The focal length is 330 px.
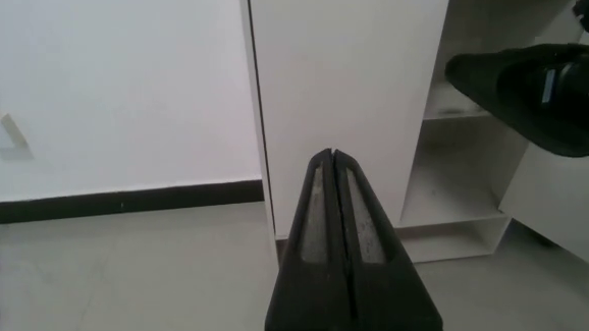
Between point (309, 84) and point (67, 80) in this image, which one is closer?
point (309, 84)

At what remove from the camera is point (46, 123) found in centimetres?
81.1

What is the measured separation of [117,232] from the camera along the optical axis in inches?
36.00

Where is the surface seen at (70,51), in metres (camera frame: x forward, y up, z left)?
(0.730, 0.246, 0.483)

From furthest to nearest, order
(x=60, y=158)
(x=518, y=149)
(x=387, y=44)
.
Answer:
(x=60, y=158), (x=518, y=149), (x=387, y=44)

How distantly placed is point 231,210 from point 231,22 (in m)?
0.497

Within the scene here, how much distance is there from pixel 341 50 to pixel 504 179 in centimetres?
53.7

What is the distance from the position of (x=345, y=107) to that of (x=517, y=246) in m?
0.685

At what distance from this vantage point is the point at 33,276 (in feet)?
2.706

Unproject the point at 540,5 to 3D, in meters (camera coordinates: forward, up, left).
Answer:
(0.615, 0.303, -0.466)

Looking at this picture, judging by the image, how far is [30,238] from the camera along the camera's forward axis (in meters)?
0.906

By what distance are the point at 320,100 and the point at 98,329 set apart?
2.266 ft

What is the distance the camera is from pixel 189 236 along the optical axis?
89.7 centimetres

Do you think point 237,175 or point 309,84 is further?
point 237,175

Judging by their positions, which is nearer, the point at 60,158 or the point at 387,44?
the point at 387,44

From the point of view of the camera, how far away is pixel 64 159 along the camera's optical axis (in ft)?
2.851

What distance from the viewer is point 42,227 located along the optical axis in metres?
0.933

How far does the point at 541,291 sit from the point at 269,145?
0.754 m

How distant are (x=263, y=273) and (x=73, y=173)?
57.3cm

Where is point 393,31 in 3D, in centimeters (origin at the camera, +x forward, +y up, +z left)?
(47.2, 19.1, -14.1)

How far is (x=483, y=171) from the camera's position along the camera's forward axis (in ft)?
2.715

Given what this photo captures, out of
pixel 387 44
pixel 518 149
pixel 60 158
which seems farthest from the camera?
pixel 60 158

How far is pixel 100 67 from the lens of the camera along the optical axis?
0.753m
